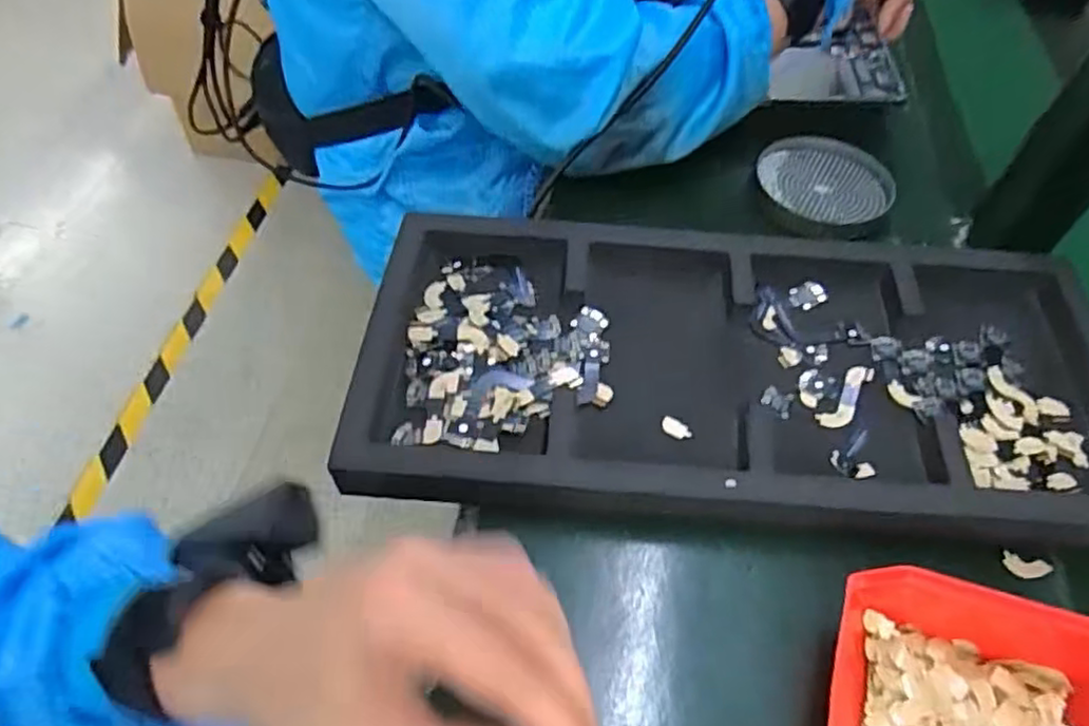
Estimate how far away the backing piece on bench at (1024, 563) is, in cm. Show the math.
Opposite edges: (1001, 559), (1053, 572)
Real size ≈ 3.1 cm
Size in pixels = √((1053 − 1001)² + (572 − 559)²) = 54 px
Focal length ≈ 700 px
Distance = focal length × real size ÷ size in pixels = 700 × 3.1 ÷ 54 = 40.2 cm
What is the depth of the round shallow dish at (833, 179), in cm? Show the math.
Opposite edges: (756, 185), (896, 185)
Real size ≈ 11.9 cm
Size in pixels = 896 − 756 = 140 px
Distance = focal length × real size ÷ size in pixels = 700 × 11.9 ÷ 140 = 59.5 cm
